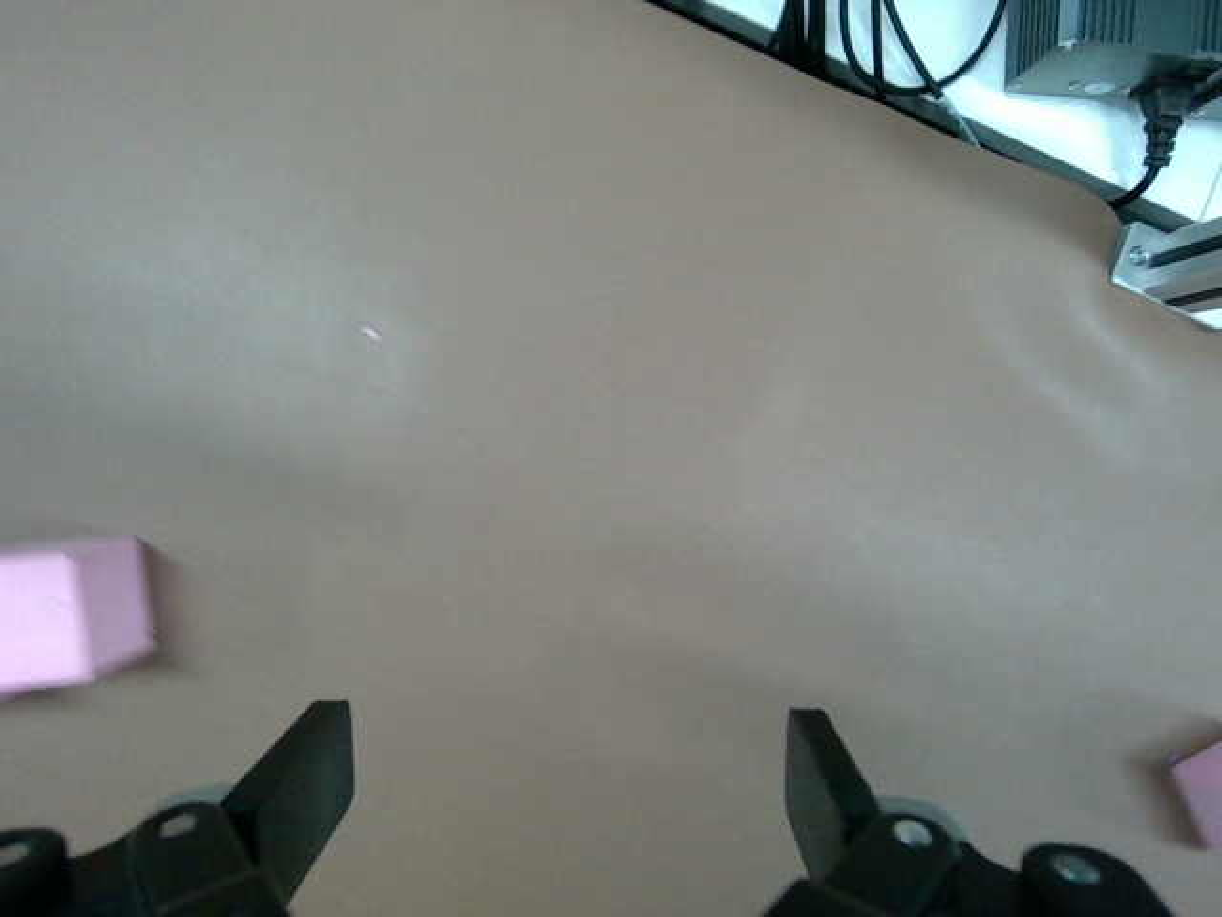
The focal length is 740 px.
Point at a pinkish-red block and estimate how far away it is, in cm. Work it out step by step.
Pixel: (73, 597)
Edges: (63, 544), (79, 682)
Size in pixels = √((79 - 63)² + (682 - 544)²) = 139 px
True size ≈ 6.9 cm
Depth = focal length × true size / size in pixels = 740 × 6.9 / 139 = 36.7 cm
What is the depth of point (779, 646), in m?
0.454
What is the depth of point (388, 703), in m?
0.435
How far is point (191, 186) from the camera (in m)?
0.418
